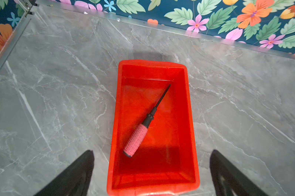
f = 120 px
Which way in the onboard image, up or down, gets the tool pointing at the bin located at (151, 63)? up
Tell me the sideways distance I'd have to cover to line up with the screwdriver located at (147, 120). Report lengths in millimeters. left 15 mm
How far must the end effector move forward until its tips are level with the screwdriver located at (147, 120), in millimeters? 126 mm
